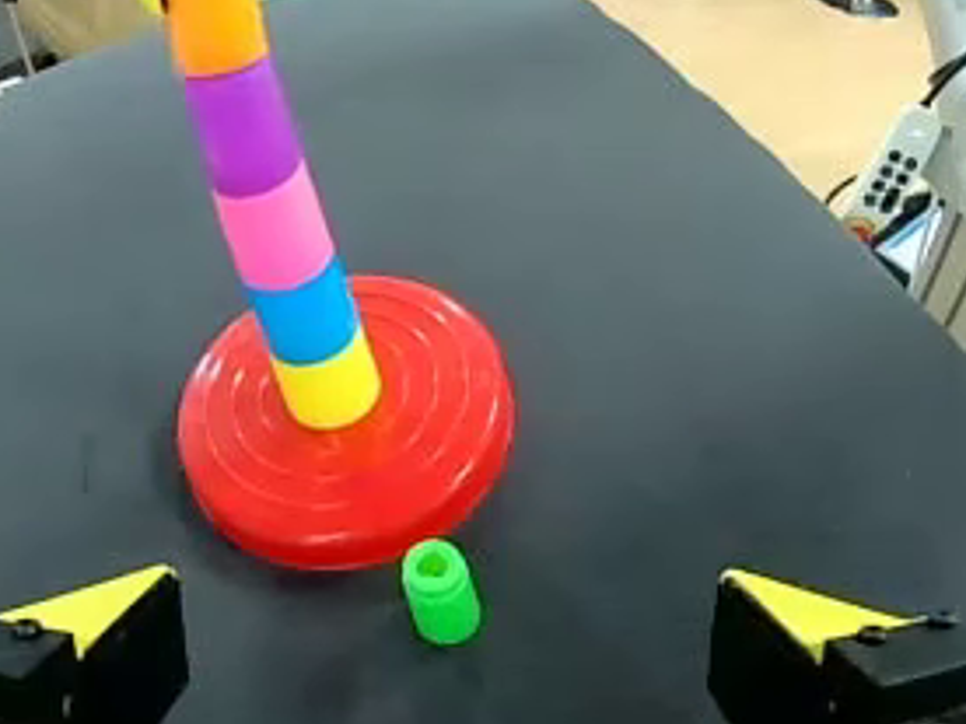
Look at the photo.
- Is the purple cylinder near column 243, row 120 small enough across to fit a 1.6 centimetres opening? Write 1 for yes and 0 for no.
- 0
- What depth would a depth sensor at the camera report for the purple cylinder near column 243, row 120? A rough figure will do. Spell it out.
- twenty-four centimetres
